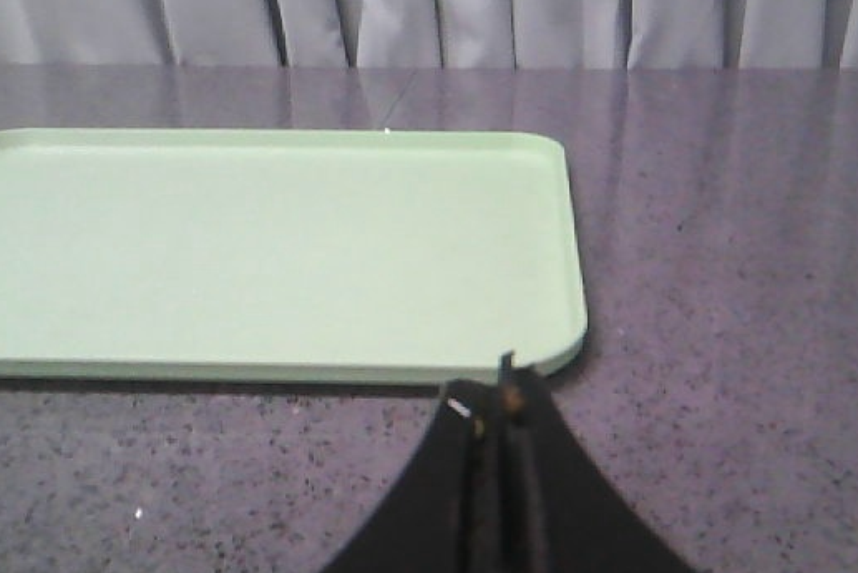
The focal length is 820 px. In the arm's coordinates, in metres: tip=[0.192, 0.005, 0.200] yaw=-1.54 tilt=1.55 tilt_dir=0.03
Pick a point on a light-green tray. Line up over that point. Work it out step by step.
Light-green tray: at (271, 251)
Where the gripper would land: below the image
Offset right in the image: about -0.108 m
Offset up in the image: about 0.259 m
Image right, in the arm's axes = (cos(yaw), sin(yaw)) = (cos(-1.54), sin(-1.54)) = (0.031, -1.000)
Image up, in the arm's axes = (-sin(yaw), cos(yaw)) = (1.000, 0.031)
Move = offset right * image right + offset up * image up = -0.108 * (0.031, -1.000) + 0.259 * (1.000, 0.031) = (0.256, 0.116) m
New position = tip + move = (0.192, 0.005) + (0.256, 0.116) = (0.448, 0.121) m
Distance to move = sqrt(0.256^2 + 0.116^2) = 0.281 m
Lined up already (within 0.02 m)? 0.281 >= 0.02, so no
